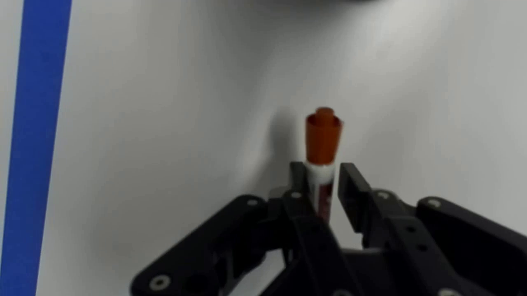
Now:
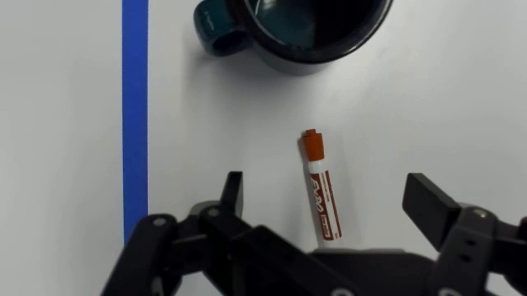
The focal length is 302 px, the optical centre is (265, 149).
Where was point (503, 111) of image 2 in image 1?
out of view
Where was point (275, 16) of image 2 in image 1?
out of view
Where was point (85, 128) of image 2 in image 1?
out of view
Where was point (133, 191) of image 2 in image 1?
[34, 114]
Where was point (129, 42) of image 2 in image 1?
out of view
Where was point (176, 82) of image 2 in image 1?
out of view
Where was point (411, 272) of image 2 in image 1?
on the gripper
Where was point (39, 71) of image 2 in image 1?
out of view
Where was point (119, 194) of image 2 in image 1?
[9, 114]
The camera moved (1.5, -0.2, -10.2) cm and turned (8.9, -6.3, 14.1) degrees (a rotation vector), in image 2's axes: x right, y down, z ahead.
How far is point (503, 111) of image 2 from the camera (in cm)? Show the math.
Same point in image 1: out of view, so can't triangulate
Depth: about 28.1 cm
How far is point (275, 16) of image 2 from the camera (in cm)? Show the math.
Same point in image 1: out of view, so can't triangulate
Depth: about 26.4 cm
